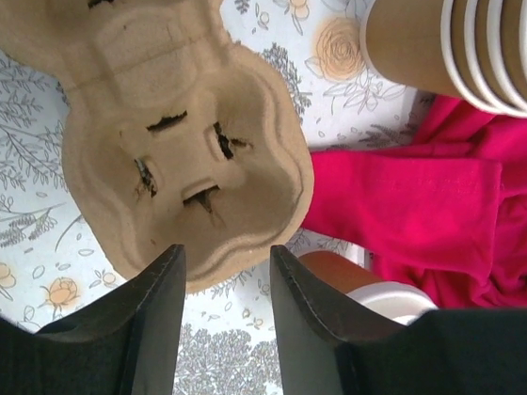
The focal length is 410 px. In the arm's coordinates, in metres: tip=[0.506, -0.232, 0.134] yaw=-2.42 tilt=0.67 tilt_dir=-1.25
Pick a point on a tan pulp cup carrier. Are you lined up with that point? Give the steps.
Tan pulp cup carrier: pixel (187, 159)
Where the gripper would land if lowered straight down: (188, 193)
Offset right in the picture ≈ 0.001 m
Offset up in the picture ≈ 0.019 m
Picture right, in the arm's axes = (cos(yaw), sin(yaw)) = (cos(-2.42), sin(-2.42)) = (-0.751, -0.661)
Picture up, in the arm's axes = (-sin(yaw), cos(yaw)) = (0.661, -0.751)
Move = offset right × picture right + offset up × picture up = 0.001 × (-0.751, -0.661) + 0.019 × (0.661, -0.751) = (0.012, -0.015) m
Target = tip + move = (0.506, -0.232) + (0.012, -0.015) = (0.518, -0.247) m
Distance to move = √(0.012² + (-0.015)²) = 0.019 m
Lined up (within 0.02 m)? 0.019 < 0.02, so yes
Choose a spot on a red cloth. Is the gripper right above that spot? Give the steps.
Red cloth: pixel (470, 206)
Where the gripper would land if lowered straight down: (188, 193)
Offset right in the picture ≈ 0.186 m
Offset up in the picture ≈ -0.019 m
Picture right, in the arm's axes = (cos(yaw), sin(yaw)) = (cos(-2.42), sin(-2.42)) = (-0.751, -0.661)
Picture up, in the arm's axes = (-sin(yaw), cos(yaw)) = (0.661, -0.751)
Move = offset right × picture right + offset up × picture up = 0.186 × (-0.751, -0.661) + (-0.019) × (0.661, -0.751) = (-0.152, -0.109) m
Target = tip + move = (0.506, -0.232) + (-0.152, -0.109) = (0.354, -0.341) m
Distance to move = √((-0.152)² + (-0.109)²) = 0.187 m
Lined up (within 0.02 m)? 0.187 ≥ 0.02, so no
